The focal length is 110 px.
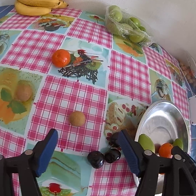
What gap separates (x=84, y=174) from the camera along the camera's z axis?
0.152 m

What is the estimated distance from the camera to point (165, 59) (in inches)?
15.11

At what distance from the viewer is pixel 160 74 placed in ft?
1.044

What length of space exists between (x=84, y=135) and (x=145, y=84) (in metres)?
0.204

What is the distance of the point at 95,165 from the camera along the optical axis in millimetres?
146

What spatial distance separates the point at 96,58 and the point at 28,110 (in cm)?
18.5

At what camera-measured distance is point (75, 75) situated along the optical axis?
0.213 metres

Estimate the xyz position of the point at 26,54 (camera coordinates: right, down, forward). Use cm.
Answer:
(-15.5, -9.7, 19.1)

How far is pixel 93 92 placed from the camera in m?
0.212

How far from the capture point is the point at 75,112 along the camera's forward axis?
16.9 cm

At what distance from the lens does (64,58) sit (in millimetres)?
188

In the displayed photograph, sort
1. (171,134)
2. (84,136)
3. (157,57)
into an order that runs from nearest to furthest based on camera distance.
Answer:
(84,136)
(171,134)
(157,57)

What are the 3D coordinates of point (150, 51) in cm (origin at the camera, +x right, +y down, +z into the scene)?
(20.3, -17.7, 35.8)

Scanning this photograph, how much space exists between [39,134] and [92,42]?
0.245 m

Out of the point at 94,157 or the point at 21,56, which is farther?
the point at 21,56

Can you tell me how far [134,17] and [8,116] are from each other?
45.0cm

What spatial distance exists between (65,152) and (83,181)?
6.2 cm

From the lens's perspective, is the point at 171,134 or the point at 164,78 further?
the point at 164,78

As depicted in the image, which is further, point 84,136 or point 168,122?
point 168,122

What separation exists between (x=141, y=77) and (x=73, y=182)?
0.935 ft

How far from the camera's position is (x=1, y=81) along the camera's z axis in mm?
153

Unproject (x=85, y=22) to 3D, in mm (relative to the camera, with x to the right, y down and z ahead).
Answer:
(-35, -247, 296)

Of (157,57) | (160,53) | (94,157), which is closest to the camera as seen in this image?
(94,157)
